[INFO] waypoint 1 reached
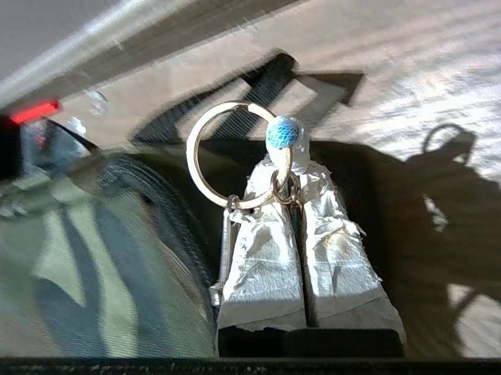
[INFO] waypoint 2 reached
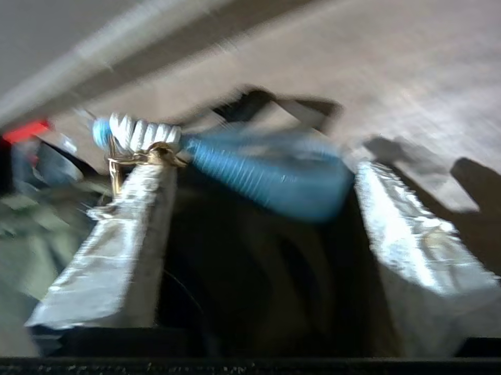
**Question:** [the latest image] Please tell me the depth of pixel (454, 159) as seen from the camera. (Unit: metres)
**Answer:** 0.202 meters

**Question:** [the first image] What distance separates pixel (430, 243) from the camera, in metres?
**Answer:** 0.207 meters

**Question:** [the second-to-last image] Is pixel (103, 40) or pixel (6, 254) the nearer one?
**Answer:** Pixel (6, 254)

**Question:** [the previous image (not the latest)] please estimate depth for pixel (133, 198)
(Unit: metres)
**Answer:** 0.132 meters

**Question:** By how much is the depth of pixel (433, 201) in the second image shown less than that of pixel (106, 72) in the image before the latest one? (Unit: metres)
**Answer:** 0.188 meters

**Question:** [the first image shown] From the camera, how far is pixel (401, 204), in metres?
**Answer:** 0.216 meters

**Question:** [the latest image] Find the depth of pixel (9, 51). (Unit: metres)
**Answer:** 0.319 meters

